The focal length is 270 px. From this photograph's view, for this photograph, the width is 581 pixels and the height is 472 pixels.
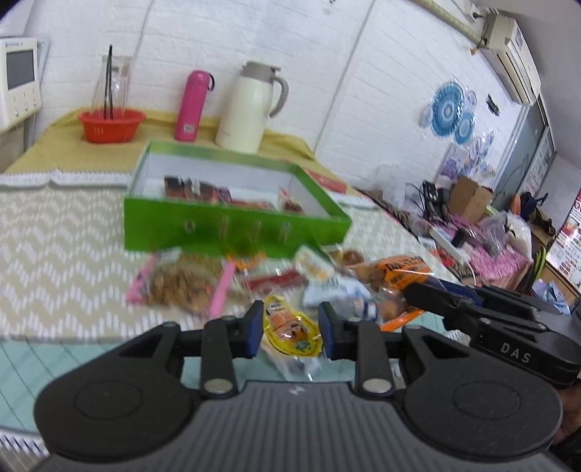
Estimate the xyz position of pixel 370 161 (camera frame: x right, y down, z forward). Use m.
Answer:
(0.302, -0.345, 1.100)

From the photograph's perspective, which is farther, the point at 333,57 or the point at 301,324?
the point at 333,57

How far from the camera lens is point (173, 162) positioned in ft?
1.331

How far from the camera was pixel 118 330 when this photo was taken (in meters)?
0.179

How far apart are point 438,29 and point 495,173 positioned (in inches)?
55.21

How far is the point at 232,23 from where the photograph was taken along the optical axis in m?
0.560

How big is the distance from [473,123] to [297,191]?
1450 mm

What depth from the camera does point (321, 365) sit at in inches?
8.99

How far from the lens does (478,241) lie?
110.9 centimetres

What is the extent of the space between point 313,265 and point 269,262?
0.178 feet

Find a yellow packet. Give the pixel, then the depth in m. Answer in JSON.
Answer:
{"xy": [288, 328], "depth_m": 0.141}

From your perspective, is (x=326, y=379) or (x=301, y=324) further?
(x=326, y=379)

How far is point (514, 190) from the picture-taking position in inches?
84.78

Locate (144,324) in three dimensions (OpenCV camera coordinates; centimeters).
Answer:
(-13.3, 7.1, 19.6)

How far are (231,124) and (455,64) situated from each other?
115.0 cm

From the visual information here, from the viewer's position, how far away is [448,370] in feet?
0.197

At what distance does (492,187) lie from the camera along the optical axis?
6.023ft

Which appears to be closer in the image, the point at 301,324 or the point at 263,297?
the point at 301,324
